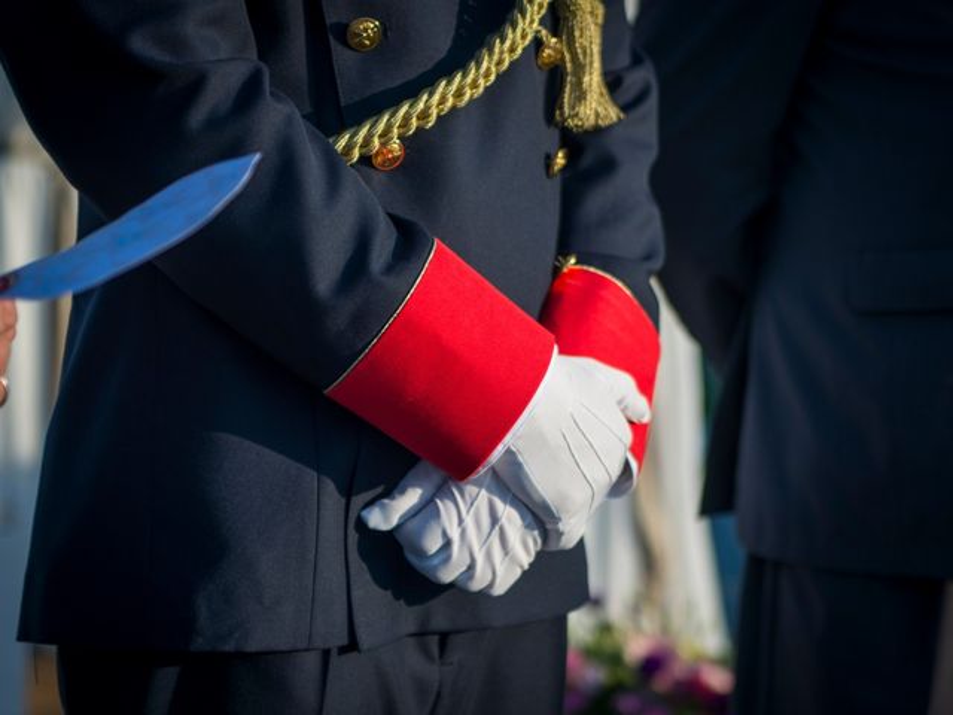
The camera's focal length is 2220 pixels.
Where along the depth axis is the white glove located at column 572, row 446, counting from the camera?
Options: 1.52m | 3.32m
Answer: 1.52m
Report the depth value at the red uniform cuff located at column 450, row 368.
Options: 6.04m | 1.49m | 12.16m | 3.00m
Answer: 1.49m
From the camera, how far is point column 280, row 73?
Options: 3.13m | 1.54m
Answer: 1.54m
What's the depth of point column 237, row 58 in this frame?
Options: 3.05m | 0.71m | 1.47m | 0.34m
Answer: 1.47m
Please report the distance between the lens and point column 99, row 17.
Options: 1.44m | 0.65m | 6.95m | 3.16m
Answer: 1.44m
I'd like the distance from the camera to point column 501, row 529.
Options: 0.94m | 1.52m
Answer: 1.52m
